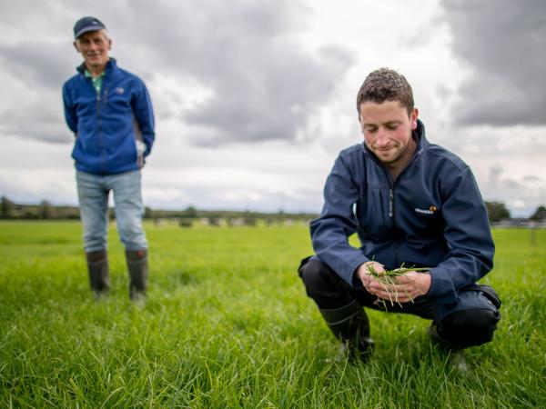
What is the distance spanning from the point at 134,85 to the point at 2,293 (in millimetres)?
2668

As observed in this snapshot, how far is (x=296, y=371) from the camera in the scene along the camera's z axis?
2117 millimetres

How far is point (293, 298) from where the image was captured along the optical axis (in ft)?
13.1

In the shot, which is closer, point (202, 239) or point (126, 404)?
point (126, 404)

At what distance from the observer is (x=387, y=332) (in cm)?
290

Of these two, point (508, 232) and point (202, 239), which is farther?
point (508, 232)

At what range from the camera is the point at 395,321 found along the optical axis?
320 centimetres

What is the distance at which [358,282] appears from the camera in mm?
2262

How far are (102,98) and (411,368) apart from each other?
388cm

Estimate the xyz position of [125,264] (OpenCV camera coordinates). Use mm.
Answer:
(-2485, 1002, 6234)

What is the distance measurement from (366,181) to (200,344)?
5.06 feet

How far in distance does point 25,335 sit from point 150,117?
8.59ft

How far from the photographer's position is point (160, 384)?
6.47ft

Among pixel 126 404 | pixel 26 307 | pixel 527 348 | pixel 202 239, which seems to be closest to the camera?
pixel 126 404

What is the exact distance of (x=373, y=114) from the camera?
7.23ft

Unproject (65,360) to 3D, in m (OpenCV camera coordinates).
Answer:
(-1.23, 0.92, 2.20)

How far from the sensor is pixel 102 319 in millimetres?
3195

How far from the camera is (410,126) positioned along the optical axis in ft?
7.66

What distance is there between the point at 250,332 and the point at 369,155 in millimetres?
1642

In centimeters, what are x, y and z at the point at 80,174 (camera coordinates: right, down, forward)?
(-212, -33, 408)

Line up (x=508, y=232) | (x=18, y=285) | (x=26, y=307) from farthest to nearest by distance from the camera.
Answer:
(x=508, y=232)
(x=18, y=285)
(x=26, y=307)

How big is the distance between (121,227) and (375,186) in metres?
2.87

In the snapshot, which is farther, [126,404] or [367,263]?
[367,263]
